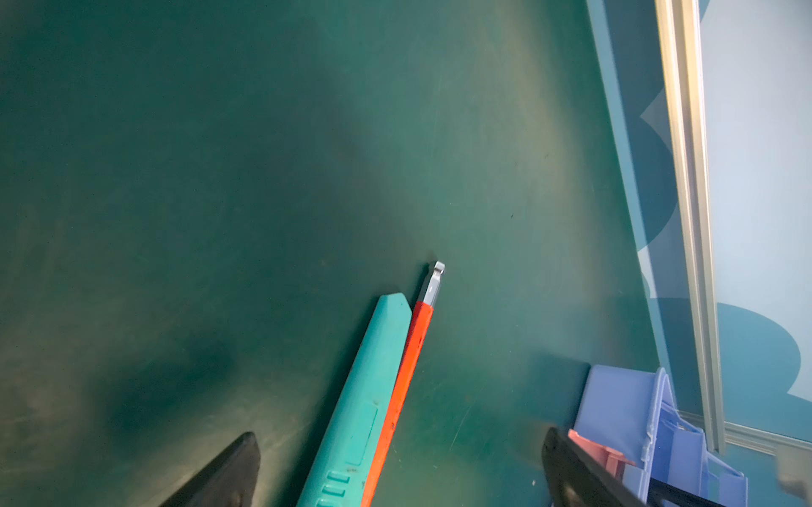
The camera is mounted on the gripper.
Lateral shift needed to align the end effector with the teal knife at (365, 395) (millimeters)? left: 16mm
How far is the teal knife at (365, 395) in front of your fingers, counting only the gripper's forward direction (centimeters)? about 3.6cm
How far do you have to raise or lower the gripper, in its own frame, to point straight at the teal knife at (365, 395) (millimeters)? down: 22mm
